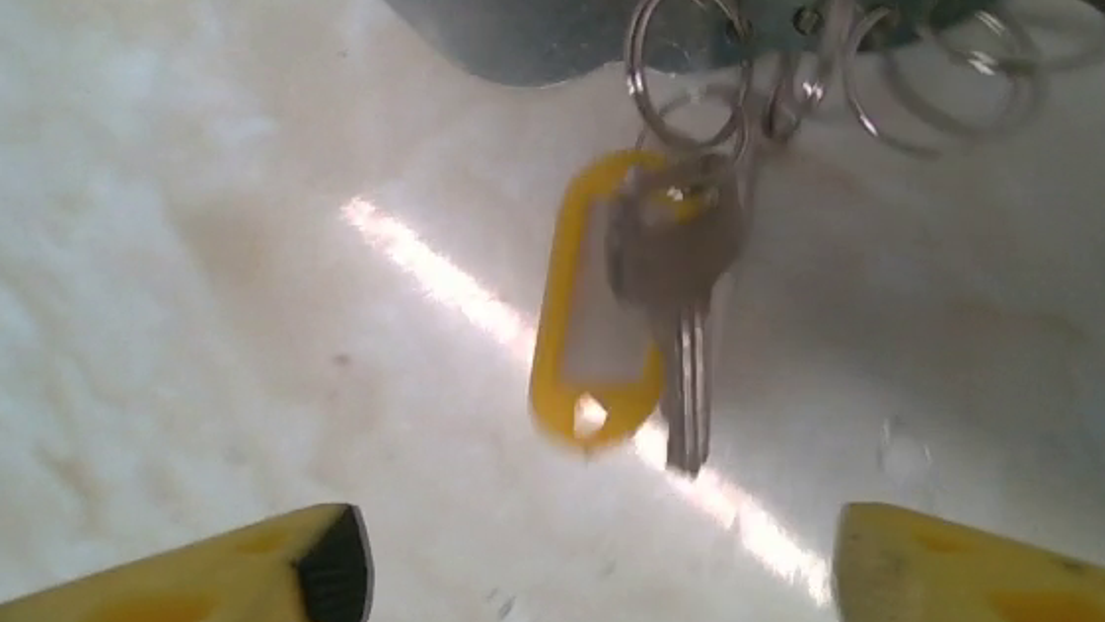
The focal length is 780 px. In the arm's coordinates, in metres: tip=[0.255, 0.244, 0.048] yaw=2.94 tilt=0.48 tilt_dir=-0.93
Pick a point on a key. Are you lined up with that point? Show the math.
Key: pixel (689, 370)
Where the gripper would land: (678, 436)
Offset right in the image: about 0.003 m
Offset up in the image: about 0.012 m
Image right, in the arm's axes = (cos(yaw), sin(yaw)) = (cos(2.94), sin(2.94)) = (-0.980, 0.200)
Image up, in the arm's axes = (-sin(yaw), cos(yaw)) = (-0.200, -0.980)
Move = offset right * image right + offset up * image up = 0.003 * (-0.980, 0.200) + 0.012 * (-0.200, -0.980) = (-0.005, -0.011) m
Target = tip + move = (0.255, 0.244) + (-0.005, -0.011) = (0.250, 0.233) m
Length of the move = sqrt((-0.005)^2 + (-0.011)^2) = 0.012 m
Lined up (within 0.02 m)? 0.012 < 0.02, so yes
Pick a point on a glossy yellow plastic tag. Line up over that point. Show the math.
Glossy yellow plastic tag: pixel (592, 340)
Where the gripper would land: (678, 436)
Offset right in the image: about -0.014 m
Offset up in the image: about 0.015 m
Image right, in the arm's axes = (cos(yaw), sin(yaw)) = (cos(2.94), sin(2.94)) = (-0.980, 0.200)
Image up, in the arm's axes = (-sin(yaw), cos(yaw)) = (-0.200, -0.980)
Move = offset right * image right + offset up * image up = -0.014 * (-0.980, 0.200) + 0.015 * (-0.200, -0.980) = (0.011, -0.018) m
Target = tip + move = (0.255, 0.244) + (0.011, -0.018) = (0.266, 0.226) m
Length of the move = sqrt(0.011^2 + (-0.018)^2) = 0.021 m
Lined up before the move (within 0.02 m)? 0.021 >= 0.02, so no
